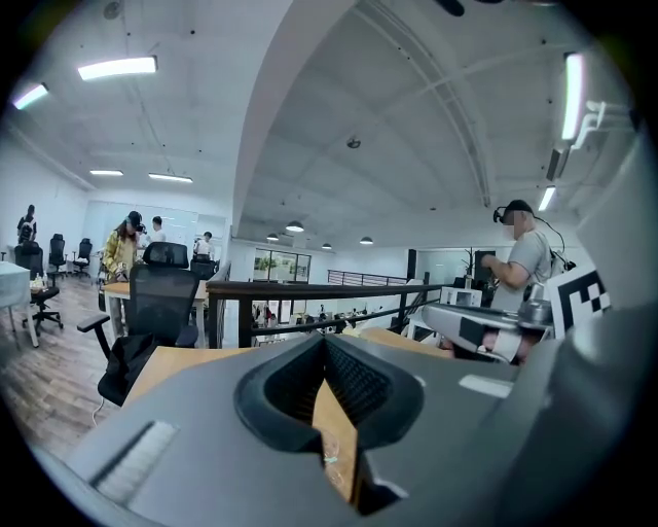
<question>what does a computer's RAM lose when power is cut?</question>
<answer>its stored data</answer>
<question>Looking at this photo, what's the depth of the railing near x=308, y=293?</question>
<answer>0.84 m or so.</answer>
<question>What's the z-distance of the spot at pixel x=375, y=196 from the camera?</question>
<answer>Looks like 4.64 m.</answer>
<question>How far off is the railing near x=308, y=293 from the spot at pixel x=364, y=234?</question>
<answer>6.37 m</answer>
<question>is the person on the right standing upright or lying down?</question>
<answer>upright</answer>
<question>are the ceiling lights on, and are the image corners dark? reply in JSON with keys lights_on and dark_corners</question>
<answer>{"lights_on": true, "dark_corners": true}</answer>
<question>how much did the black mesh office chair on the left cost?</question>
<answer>I can't tell the chair's price from a photo.</answer>
